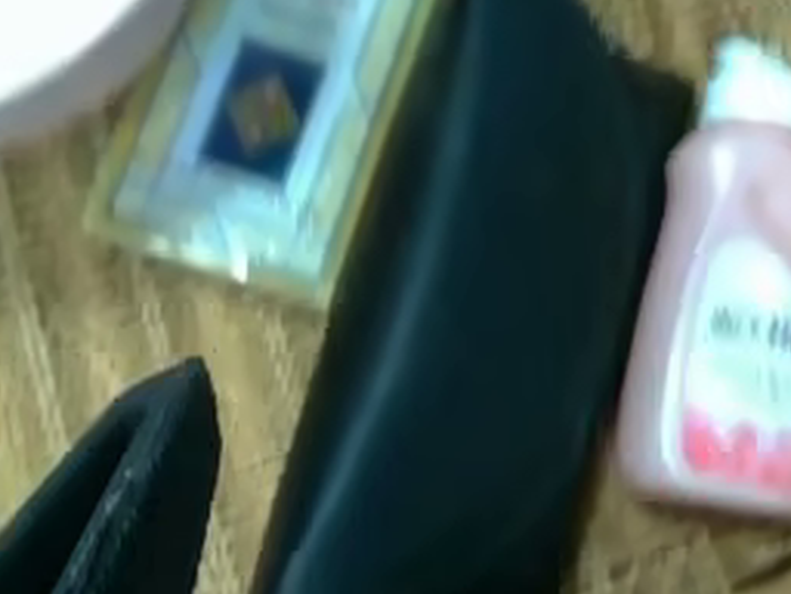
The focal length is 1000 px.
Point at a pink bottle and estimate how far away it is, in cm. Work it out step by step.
Pixel: (727, 400)
Edges: (717, 508), (773, 57)
Size in the image = √((773 − 717)² + (508 − 57)²) = 454 px
Actual size ≈ 10.7 cm
Distance from the camera = focal length × actual size ÷ size in the image = 1000 × 10.7 ÷ 454 = 23.6 cm
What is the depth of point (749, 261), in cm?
24.1
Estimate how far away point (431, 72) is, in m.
0.238
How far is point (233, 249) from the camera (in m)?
0.239
